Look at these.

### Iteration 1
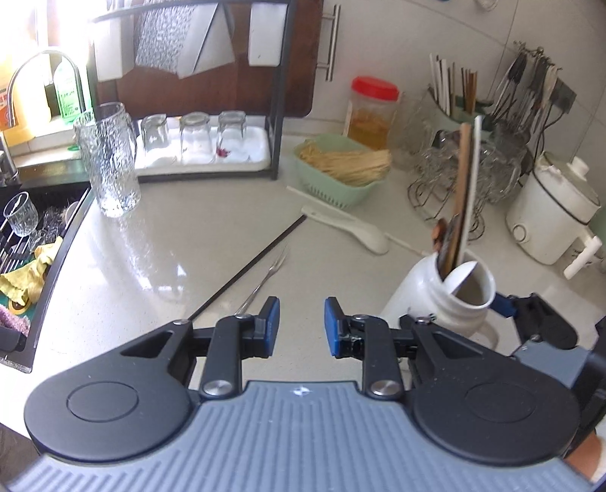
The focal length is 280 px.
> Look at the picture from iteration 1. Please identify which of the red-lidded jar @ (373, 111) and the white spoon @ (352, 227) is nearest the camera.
the white spoon

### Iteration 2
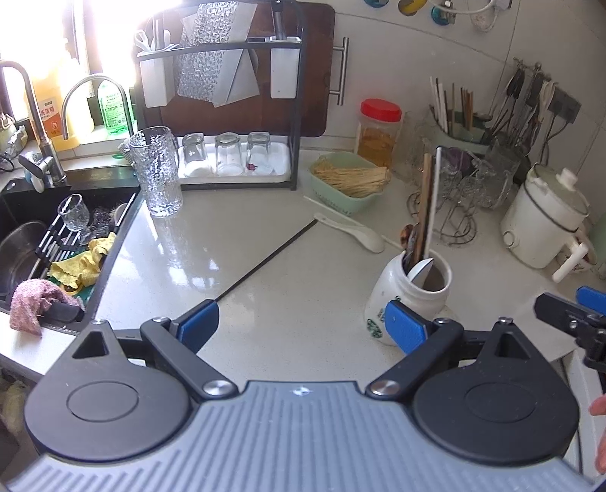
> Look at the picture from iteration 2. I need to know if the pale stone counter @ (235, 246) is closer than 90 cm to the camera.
yes
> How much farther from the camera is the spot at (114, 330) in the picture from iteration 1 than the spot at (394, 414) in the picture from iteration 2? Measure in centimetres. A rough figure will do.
21 cm
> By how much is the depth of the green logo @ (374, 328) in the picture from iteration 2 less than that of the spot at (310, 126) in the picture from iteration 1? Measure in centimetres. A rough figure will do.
23 cm
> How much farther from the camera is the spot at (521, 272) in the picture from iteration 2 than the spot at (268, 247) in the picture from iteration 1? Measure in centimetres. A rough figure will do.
11 cm
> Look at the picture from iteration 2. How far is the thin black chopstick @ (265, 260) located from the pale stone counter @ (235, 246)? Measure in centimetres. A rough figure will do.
approx. 6 cm
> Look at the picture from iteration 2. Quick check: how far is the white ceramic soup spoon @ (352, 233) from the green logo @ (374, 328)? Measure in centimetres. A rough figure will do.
approx. 19 cm
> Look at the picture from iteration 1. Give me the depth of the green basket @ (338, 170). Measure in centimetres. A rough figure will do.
approx. 43 cm
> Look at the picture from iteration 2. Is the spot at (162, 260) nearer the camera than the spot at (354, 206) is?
yes
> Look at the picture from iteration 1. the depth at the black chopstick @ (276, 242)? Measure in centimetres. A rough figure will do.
approx. 38 cm
